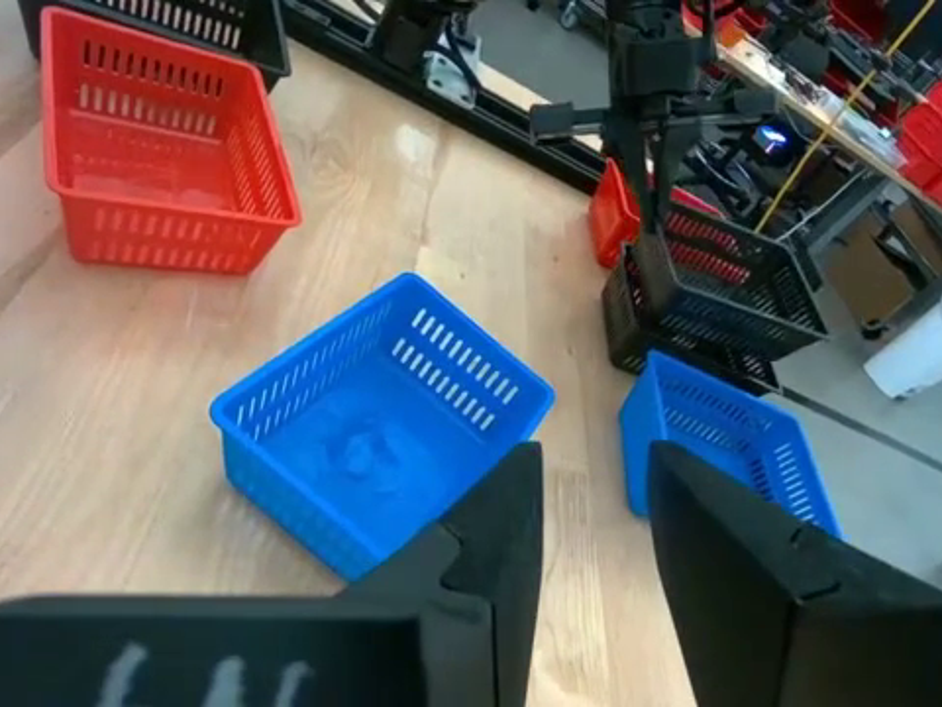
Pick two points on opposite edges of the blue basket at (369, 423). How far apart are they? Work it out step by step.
Physical size ≈ 14.9 cm
Opposite edges: (265, 512), (477, 326)
Size in the image = √((477 − 265)² + (512 − 326)²) = 282 px
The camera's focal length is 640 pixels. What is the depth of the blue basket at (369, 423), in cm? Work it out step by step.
Depth = focal length × physical size ÷ size in the image = 640 × 14.9 ÷ 282 = 33.8 cm
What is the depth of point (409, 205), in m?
0.501
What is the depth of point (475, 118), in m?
0.622
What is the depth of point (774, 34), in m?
2.764
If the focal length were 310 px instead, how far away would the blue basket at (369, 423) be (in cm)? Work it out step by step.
Depth = focal length × physical size ÷ size in the image = 310 × 14.9 ÷ 282 = 16.4 cm
